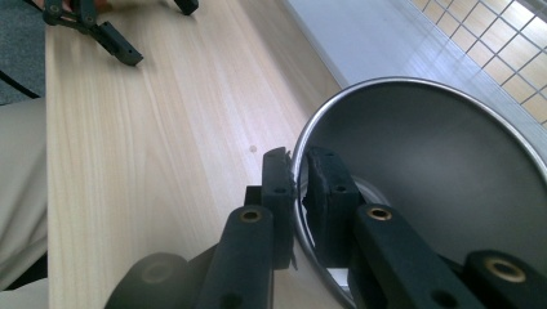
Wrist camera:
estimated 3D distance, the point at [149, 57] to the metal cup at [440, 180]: 26.8 cm
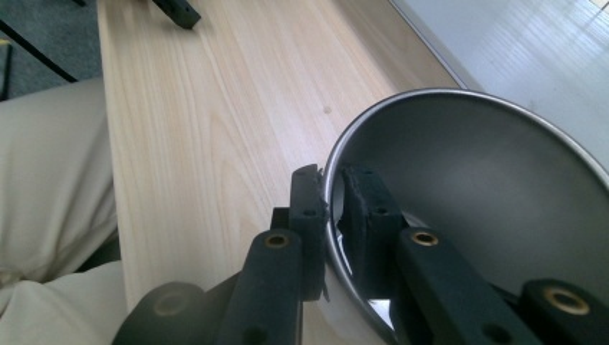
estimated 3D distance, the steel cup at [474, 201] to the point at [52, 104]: 38.8 cm
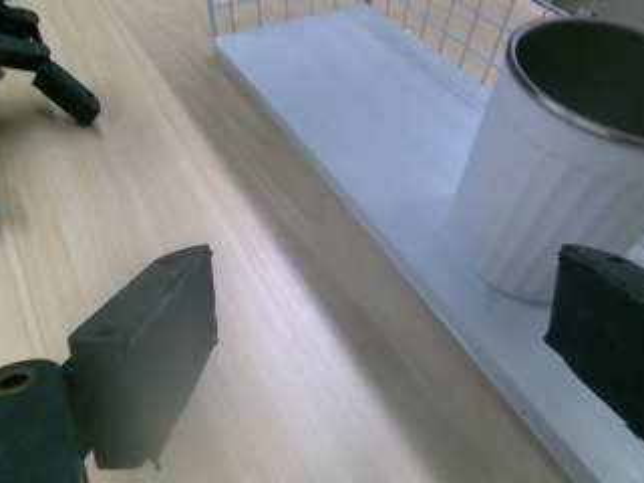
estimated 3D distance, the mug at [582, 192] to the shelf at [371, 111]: 17.8 cm
